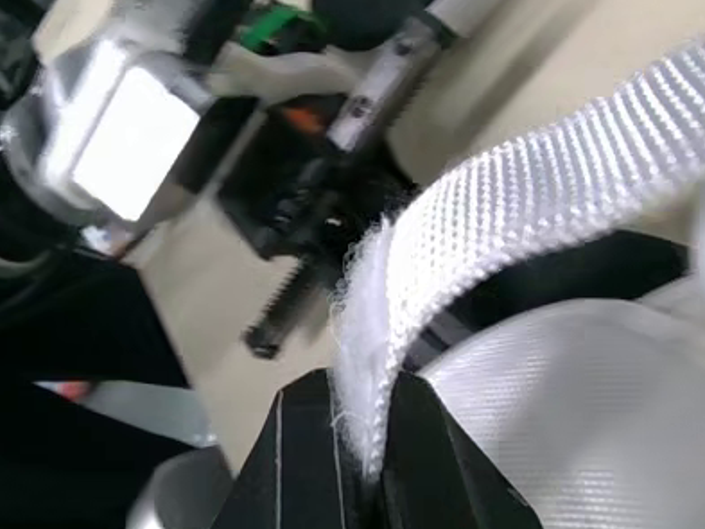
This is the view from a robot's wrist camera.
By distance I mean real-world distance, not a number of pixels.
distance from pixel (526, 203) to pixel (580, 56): 18.7 cm
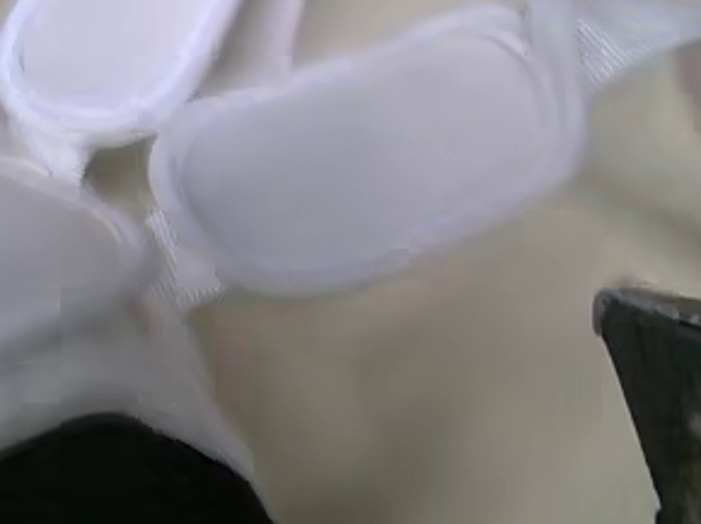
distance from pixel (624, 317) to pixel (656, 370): 0.9 cm
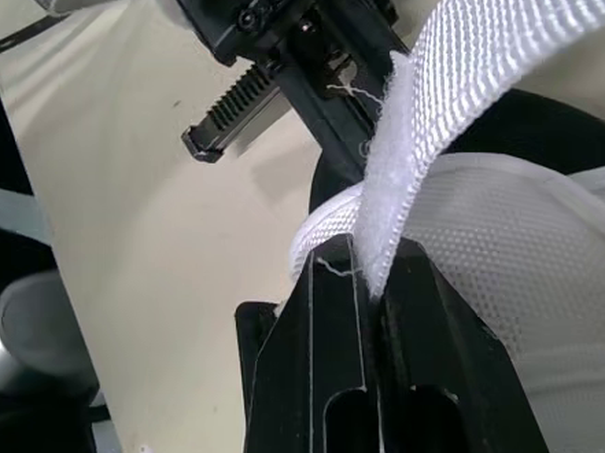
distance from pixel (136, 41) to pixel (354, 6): 17.9 cm
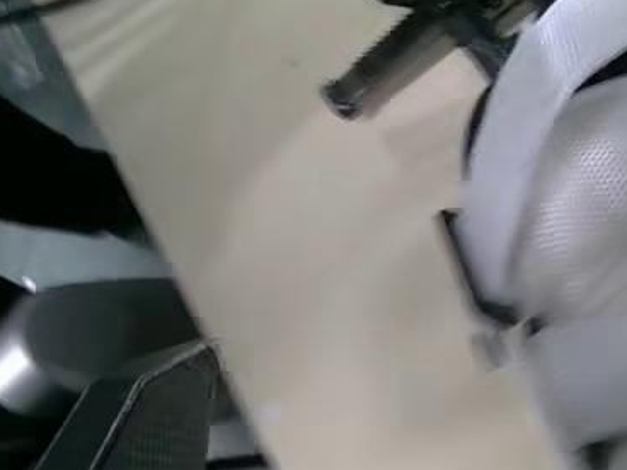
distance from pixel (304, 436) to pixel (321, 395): 1.5 cm
